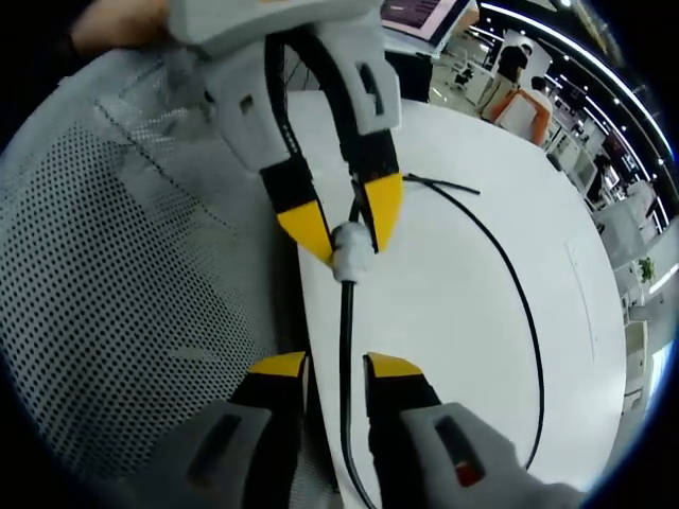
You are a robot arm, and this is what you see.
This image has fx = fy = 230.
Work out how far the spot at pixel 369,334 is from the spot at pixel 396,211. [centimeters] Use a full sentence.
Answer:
Between the spot at pixel 369,334 and the spot at pixel 396,211, the distance is 12.4 centimeters.
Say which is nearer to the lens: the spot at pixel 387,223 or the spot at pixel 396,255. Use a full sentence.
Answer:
Comparing how far the spot at pixel 387,223 and the spot at pixel 396,255 are from the camera, the nearer is the spot at pixel 387,223.
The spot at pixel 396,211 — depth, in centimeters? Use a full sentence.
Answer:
From the viewpoint of this photo, the spot at pixel 396,211 is 11.4 centimeters away.
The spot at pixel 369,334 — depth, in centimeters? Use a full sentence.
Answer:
The distance from the camera to the spot at pixel 369,334 is 19.4 centimeters.
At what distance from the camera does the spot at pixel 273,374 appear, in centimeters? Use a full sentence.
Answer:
From the viewpoint of this photo, the spot at pixel 273,374 is 8.1 centimeters away.
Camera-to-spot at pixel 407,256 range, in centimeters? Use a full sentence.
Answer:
The camera sees the spot at pixel 407,256 at a depth of 23.9 centimeters.
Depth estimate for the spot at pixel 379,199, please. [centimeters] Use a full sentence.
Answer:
In camera coordinates, the spot at pixel 379,199 has a depth of 10.9 centimeters.
